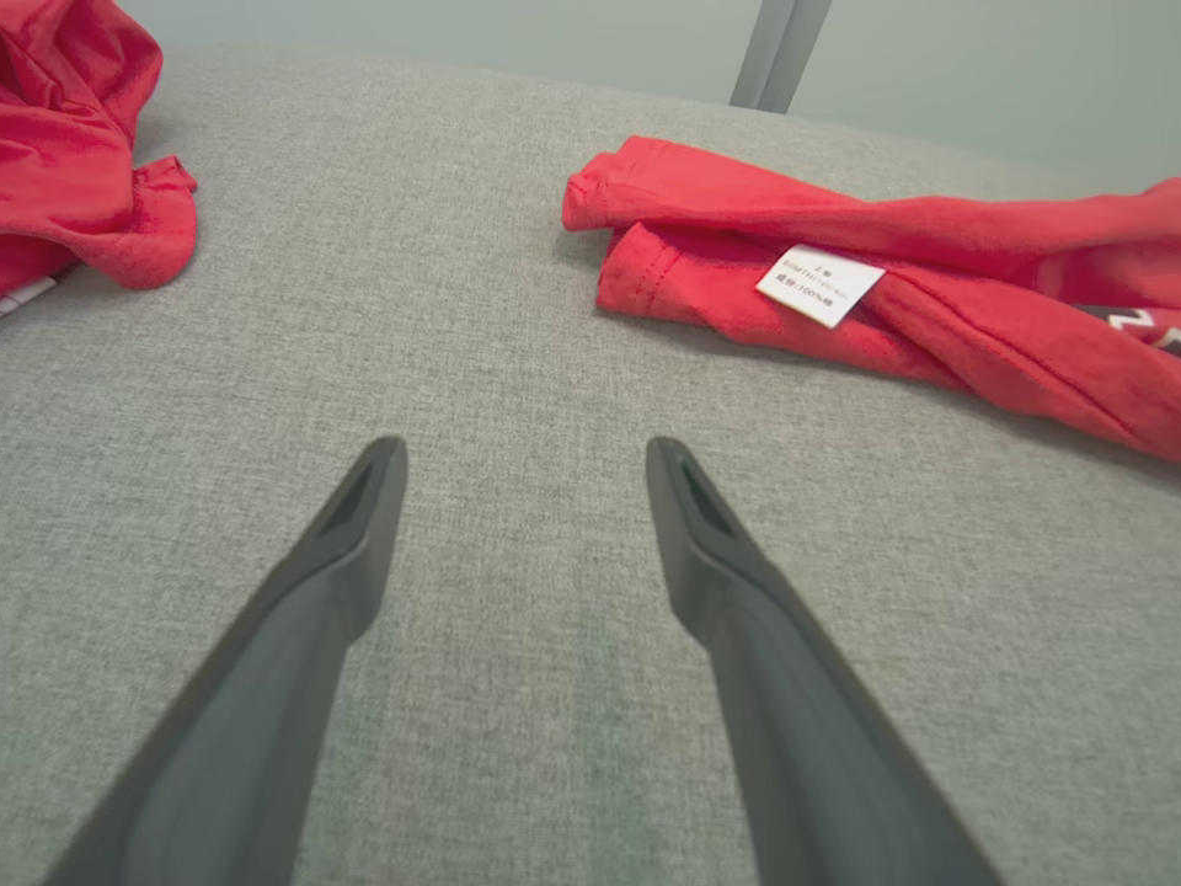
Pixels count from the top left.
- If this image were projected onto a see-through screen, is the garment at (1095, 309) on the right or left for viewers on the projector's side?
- Right.
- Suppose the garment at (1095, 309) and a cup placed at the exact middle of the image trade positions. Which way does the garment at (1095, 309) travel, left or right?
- Left.
